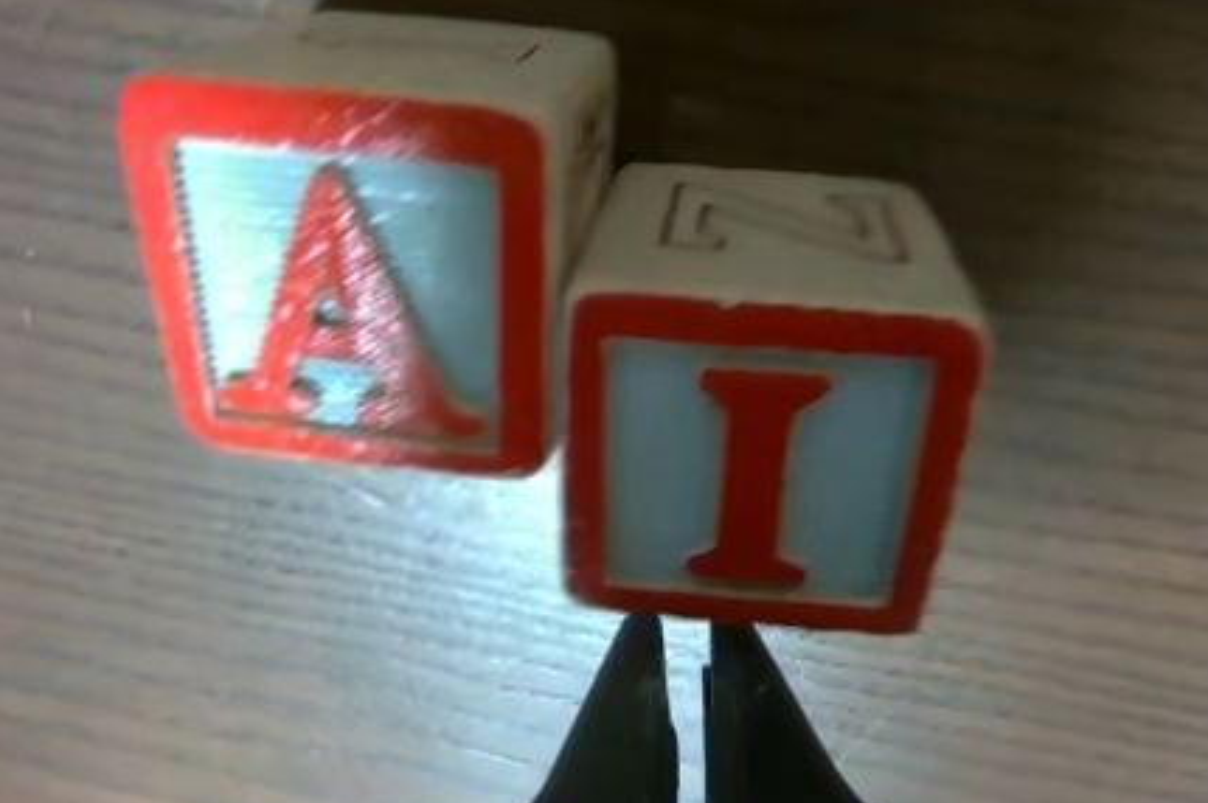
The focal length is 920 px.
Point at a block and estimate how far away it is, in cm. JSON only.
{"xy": [366, 150], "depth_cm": 5.9}
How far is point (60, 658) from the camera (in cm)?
12.9
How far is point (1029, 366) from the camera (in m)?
0.095
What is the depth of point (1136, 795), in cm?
12.2
